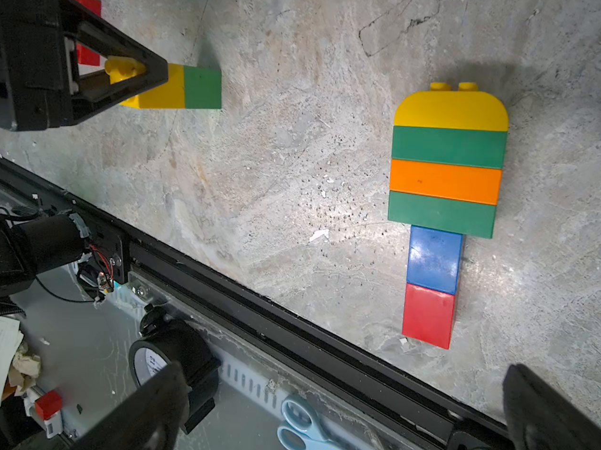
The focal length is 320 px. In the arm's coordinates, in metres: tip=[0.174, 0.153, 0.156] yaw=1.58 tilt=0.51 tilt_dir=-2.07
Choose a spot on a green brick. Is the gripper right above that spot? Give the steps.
Green brick: pixel (453, 216)
Spot straight below the gripper: (427, 247)
Gap right in the image ~ 0.014 m
Gap up in the image ~ 0.021 m
Image right, in the arm's axes = (cos(yaw), sin(yaw)) = (cos(1.58), sin(1.58)) = (-0.009, 1.000)
Image up, in the arm's axes = (-sin(yaw), cos(yaw)) = (-1.000, -0.009)
Move = gap right * image right + gap up * image up = 0.014 * (-0.009, 1.000) + 0.021 * (-1.000, -0.009) = (-0.021, 0.014) m
Goal = tip + move = (0.174, 0.153) + (-0.021, 0.014) = (0.153, 0.167) m
Length of the move = sqrt((-0.021)**2 + 0.014**2) = 0.025 m
Lined up (within 0.02 m)? 0.025 >= 0.02, so no
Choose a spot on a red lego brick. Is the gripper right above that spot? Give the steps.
Red lego brick: pixel (425, 325)
Spot straight below the gripper: (427, 247)
Gap right in the image ~ 0.002 m
Gap up in the image ~ -0.052 m
Image right, in the arm's axes = (cos(yaw), sin(yaw)) = (cos(1.58), sin(1.58)) = (-0.009, 1.000)
Image up, in the arm's axes = (-sin(yaw), cos(yaw)) = (-1.000, -0.009)
Move = gap right * image right + gap up * image up = 0.002 * (-0.009, 1.000) + (-0.052) * (-1.000, -0.009) = (0.052, 0.002) m
Goal = tip + move = (0.174, 0.153) + (0.052, 0.002) = (0.226, 0.155) m
Length of the move = sqrt(0.052**2 + 0.002**2) = 0.052 m
Lined up (within 0.02 m)? 0.052 >= 0.02, so no
